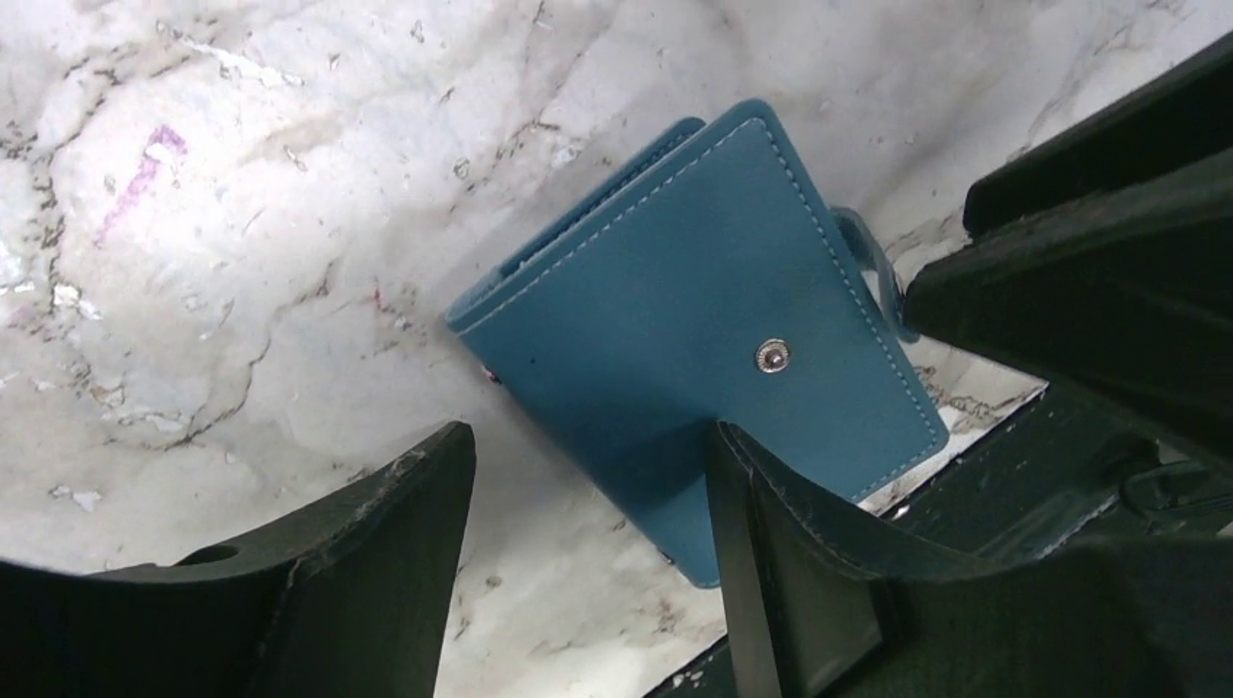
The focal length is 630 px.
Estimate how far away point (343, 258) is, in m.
0.132
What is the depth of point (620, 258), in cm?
13.1
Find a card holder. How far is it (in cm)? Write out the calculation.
Pixel: (698, 349)
Edge pixels: (582, 468), (870, 237)
Span in pixels = √((870 − 582)² + (468 − 237)²) = 369 px
True span ≈ 8.7 cm
Distance from the camera = focal length × true span / span in pixels = 630 × 8.7 / 369 = 14.9 cm
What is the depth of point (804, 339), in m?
0.144
